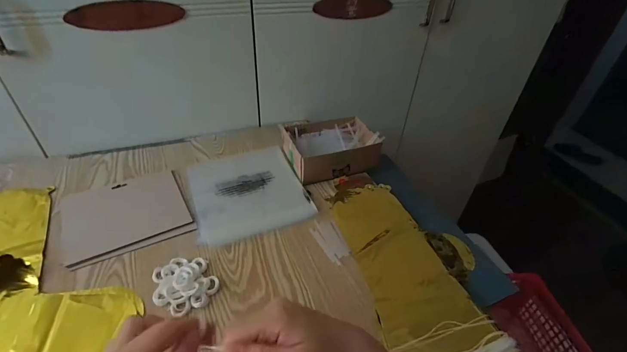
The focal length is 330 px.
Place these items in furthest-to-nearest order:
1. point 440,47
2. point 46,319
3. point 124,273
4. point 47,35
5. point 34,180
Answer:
point 440,47 > point 34,180 > point 47,35 > point 124,273 > point 46,319

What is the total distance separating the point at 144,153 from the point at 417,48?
0.75 m

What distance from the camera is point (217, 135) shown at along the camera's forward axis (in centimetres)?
81.2

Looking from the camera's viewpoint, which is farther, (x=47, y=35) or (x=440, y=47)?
(x=440, y=47)

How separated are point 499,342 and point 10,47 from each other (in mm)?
891

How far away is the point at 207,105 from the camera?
777 millimetres

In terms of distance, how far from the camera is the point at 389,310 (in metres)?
0.48

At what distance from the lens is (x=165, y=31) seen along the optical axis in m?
0.67

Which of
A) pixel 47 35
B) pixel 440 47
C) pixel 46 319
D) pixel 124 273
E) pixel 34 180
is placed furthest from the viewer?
pixel 440 47

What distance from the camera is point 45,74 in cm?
61.7

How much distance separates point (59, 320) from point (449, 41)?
1.02 m

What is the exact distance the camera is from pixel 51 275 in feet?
1.62

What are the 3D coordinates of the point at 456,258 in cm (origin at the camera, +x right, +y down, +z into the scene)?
(25.8, 14.8, 59.1)

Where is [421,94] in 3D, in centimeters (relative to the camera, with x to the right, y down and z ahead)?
(34.0, -25.9, 103.5)

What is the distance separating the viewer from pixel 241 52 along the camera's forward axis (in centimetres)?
73.8

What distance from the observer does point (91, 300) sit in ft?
1.52

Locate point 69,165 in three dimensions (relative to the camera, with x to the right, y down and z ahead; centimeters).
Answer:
(-51.2, -2.3, 68.7)

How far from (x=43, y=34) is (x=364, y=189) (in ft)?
2.14

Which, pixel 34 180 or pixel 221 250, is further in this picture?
pixel 34 180

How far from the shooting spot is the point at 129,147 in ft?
2.48

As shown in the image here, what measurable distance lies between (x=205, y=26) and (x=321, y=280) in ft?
1.83

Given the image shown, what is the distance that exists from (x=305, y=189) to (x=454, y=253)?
304mm

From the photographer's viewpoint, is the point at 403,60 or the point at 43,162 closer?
the point at 43,162
